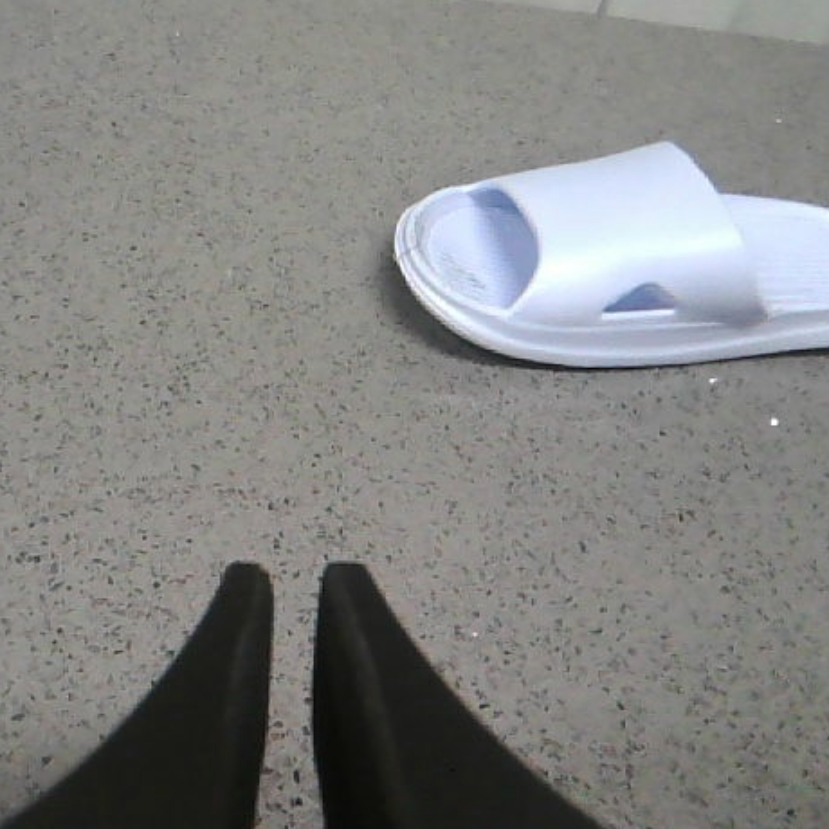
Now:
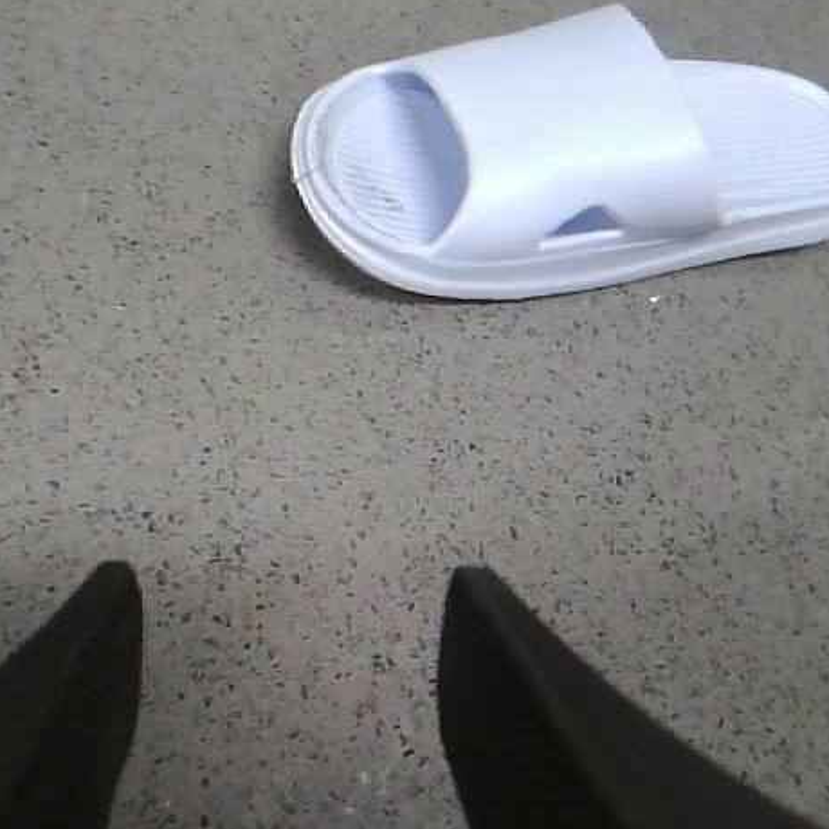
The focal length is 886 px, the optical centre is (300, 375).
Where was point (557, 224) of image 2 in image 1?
[616, 297]
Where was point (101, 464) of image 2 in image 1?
[232, 457]
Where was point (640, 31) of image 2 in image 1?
[686, 160]
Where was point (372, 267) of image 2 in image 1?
[458, 325]
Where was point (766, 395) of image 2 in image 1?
[821, 464]
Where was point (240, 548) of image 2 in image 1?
[342, 530]
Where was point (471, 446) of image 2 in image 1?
[544, 476]
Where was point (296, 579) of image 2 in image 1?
[389, 559]
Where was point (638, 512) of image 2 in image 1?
[699, 544]
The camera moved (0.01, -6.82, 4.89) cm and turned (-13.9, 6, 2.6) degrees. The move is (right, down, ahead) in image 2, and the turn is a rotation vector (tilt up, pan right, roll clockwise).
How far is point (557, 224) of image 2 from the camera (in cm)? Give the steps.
Match in image 1: (616, 297)
Lens distortion: small
Corrected for the turn = (616, 297) rotated by (13.9, -6, -2.6) degrees = (520, 64)
Shift in y = 64 - 224 = -160 px
Pixels from centre = 64 - 375 = -311 px
Depth = (focal length × move down - pixels from centre × move ahead) / shift = (886 × (-6.82) - (-311) × 4.89) / (-160) = (-6042.52 - (-1520.79)) / (-160) = -4521.73 / (-160) = 28.3 cm
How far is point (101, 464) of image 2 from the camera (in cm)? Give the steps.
Match in image 1: (232, 457)
Lens distortion: small
Corrected for the turn = (232, 457) rotated by (13.9, -6, -2.6) degrees = (135, 246)
Shift in y = 246 - 464 = -218 px
Pixels from centre = 246 - 375 = -129 px
Depth = (focal length × move down - pixels from centre × move ahead) / shift = (886 × (-6.82) - (-129) × 4.89) / (-218) = (-6042.52 - (-630.81)) / (-218) = -5411.71 / (-218) = 24.8 cm
